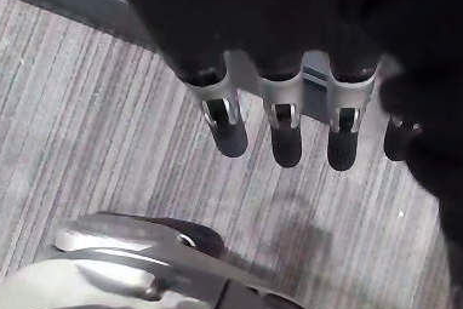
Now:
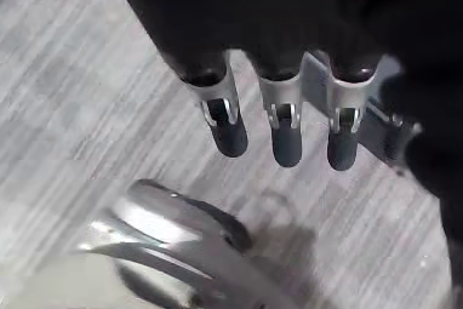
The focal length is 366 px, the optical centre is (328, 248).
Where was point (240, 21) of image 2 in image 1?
on the gripper
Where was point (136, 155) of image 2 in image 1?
[85, 192]
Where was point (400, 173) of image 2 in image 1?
hidden
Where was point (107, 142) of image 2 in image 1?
[52, 187]
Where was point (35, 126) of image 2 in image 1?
out of view
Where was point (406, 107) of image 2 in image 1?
on the gripper
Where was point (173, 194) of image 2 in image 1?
[133, 219]
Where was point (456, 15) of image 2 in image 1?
on the gripper
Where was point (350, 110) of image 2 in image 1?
on the gripper
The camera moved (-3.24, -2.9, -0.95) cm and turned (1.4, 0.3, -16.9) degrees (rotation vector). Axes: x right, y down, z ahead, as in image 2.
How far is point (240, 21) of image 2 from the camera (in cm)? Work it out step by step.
Same point in image 1: it moves with the camera, so can't triangulate
Estimated depth ≈ 7.7 cm
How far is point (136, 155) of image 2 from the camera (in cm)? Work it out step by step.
Same point in image 1: (85, 192)
Lens distortion: small
Corrected for the turn = (85, 192) rotated by (-1.4, -0.3, 16.9) degrees = (109, 133)
Parallax in x = 109 - 136 = -27 px
Pixels from centre = 109 - 328 = -219 px
Depth = (focal length · move right - pixels from centre · move ahead) / parallax = (366 · (-3.24) - (-219) · (-0.95)) / (-27) = (-1185.84 - 208.05) / (-27) = -1393.89 / (-27) = 51.6 cm
